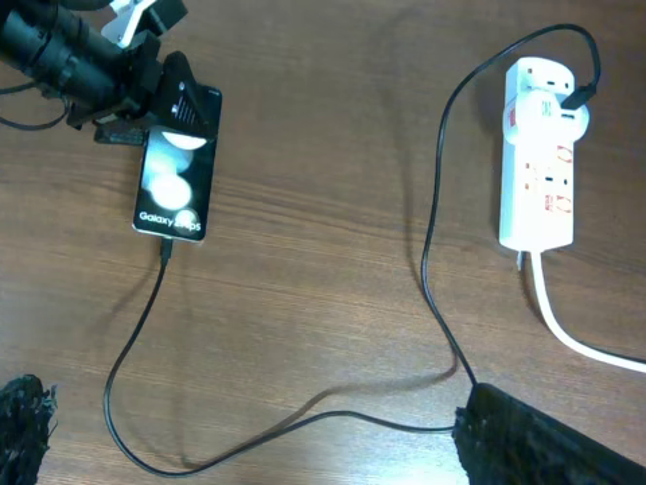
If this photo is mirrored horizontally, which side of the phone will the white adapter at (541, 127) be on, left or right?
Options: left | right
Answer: left
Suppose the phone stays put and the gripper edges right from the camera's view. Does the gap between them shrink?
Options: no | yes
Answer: no
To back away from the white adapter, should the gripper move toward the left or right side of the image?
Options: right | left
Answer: left
